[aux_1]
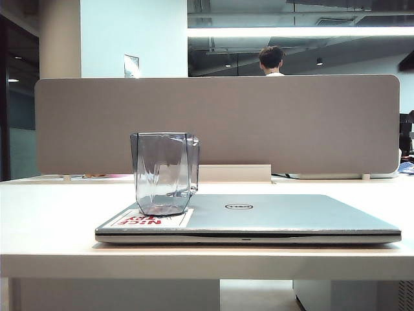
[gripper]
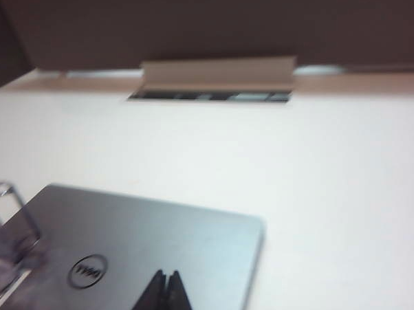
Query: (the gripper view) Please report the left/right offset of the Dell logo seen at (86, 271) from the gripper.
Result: The off-center distance of the Dell logo seen at (86, 271) from the gripper centerline is 0.109 m to the left.
